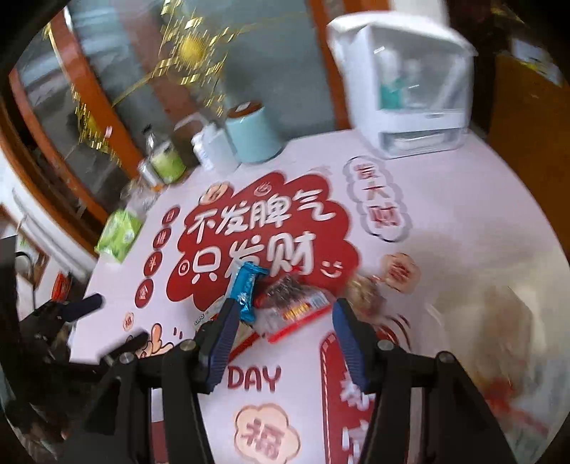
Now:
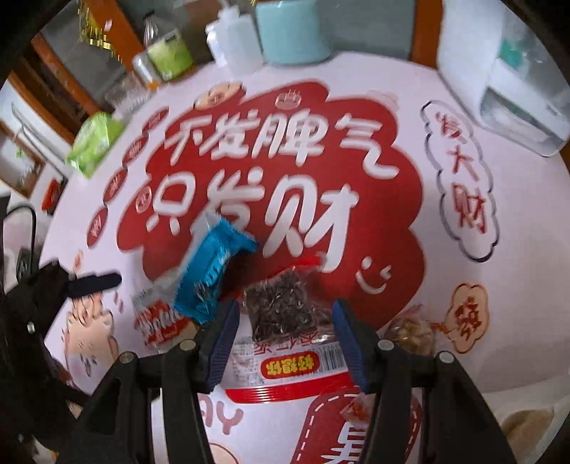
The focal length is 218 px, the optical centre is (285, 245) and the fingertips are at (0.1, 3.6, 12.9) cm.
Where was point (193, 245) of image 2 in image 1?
[231, 280]
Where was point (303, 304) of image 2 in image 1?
[297, 286]
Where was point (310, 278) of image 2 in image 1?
[298, 278]
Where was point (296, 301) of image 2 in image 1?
[293, 286]
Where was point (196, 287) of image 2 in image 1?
[239, 298]
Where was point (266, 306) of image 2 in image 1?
[279, 293]
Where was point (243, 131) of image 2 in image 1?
[241, 216]
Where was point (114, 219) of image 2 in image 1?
[161, 284]
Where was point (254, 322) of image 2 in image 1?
[275, 303]
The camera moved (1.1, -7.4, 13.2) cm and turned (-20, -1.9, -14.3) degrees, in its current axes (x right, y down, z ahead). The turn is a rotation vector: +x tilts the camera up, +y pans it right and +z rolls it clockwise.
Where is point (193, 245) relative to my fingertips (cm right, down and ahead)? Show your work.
Match in image 1: (231, 280)
Lens distortion: small
With the camera's turn undone = (231, 280) rotated by (20, 1.9, 14.3) degrees = (240, 190)
Shift in y = 190 - 245 = -55 px
Pixels from centre = 190 - 245 = -55 px
Depth = (focal length * move down - pixels from centre * move ahead) / shift = (218 * (-7.4) - (-55) * 13.2) / (-55) = (-1613.2 - (-726)) / (-55) = -887.2 / (-55) = 16.1 cm
Right of the camera: about -7.2 cm
Down from the camera: about -0.1 cm
Offset = (right, down, depth) - fingertips = (-7.2, -0.1, 16.1) - (0.1, 3.6, 12.9) = (-7.3, -3.7, 3.2) cm
Would the fingertips close on that exact spot? no
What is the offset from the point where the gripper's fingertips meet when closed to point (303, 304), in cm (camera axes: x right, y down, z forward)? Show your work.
Match in image 1: (297, 286)
Lens distortion: small
With the camera's turn undone = (297, 286) rotated by (20, 1.9, 14.3) degrees = (303, 213)
Shift in y = 213 - 304 = -91 px
Pixels from centre = 213 - 245 = -32 px
Depth = (focal length * move down - pixels from centre * move ahead) / shift = (218 * (-7.4) - (-32) * 13.2) / (-91) = (-1613.2 - (-422.4)) / (-91) = -1190.8 / (-91) = 13.1 cm
Right of the camera = (x - centre x) * depth / focal length = (303 - 285) * 13.1 / 218 = 1.1 cm
Down from the camera = (y - centre y) * depth / focal length = (304 - 245) * 13.1 / 218 = 3.5 cm
Offset = (right, down, depth) - fingertips = (1.1, 3.5, 13.1) - (0.1, 3.6, 12.9) = (1.0, -0.1, 0.2) cm
Would the fingertips close on that exact spot? yes
